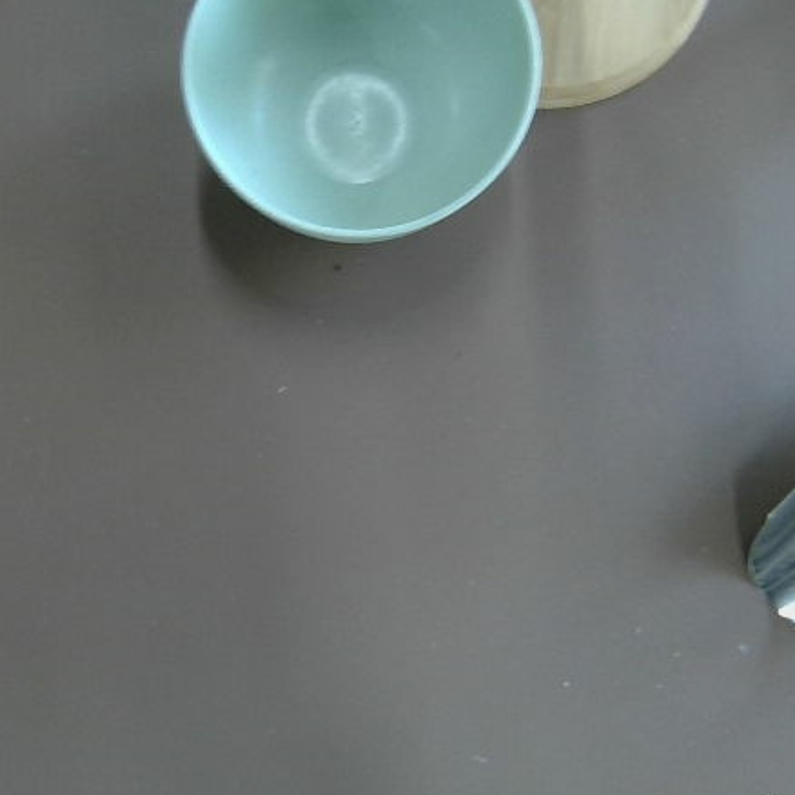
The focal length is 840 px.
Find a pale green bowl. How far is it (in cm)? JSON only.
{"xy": [360, 95], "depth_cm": 36.5}
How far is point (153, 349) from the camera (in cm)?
36.4
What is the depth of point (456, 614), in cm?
35.3
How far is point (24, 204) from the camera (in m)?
0.37
